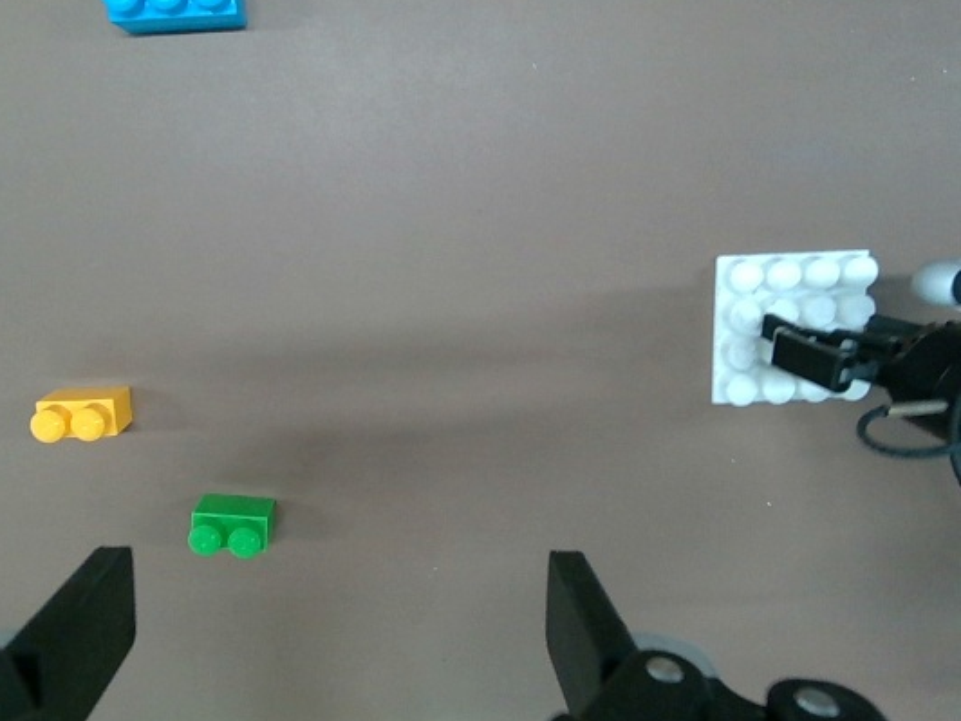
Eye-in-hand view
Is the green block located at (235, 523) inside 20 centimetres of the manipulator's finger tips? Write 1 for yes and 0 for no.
0
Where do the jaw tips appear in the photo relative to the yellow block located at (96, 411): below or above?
below
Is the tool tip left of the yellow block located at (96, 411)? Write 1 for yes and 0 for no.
0
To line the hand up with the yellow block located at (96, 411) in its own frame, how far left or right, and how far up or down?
22.1 centimetres to the left, 5.9 centimetres down
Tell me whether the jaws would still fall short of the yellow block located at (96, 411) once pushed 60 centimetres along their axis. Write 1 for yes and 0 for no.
0
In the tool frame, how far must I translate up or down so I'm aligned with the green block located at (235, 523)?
15.4 centimetres down
